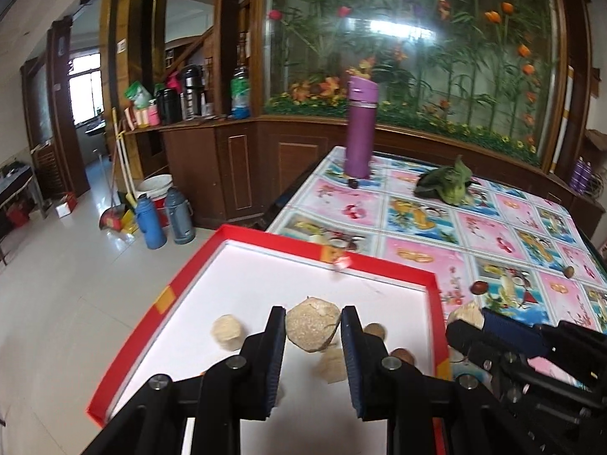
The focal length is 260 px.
Q: In the real world, how wide is the beige chunk at pixel (310, 320)?
A: Best guess: 0.9 inches.
Q: What distance separates the beige chunk at pixel (310, 320) from the camera?
A: 4.5 inches from the camera.
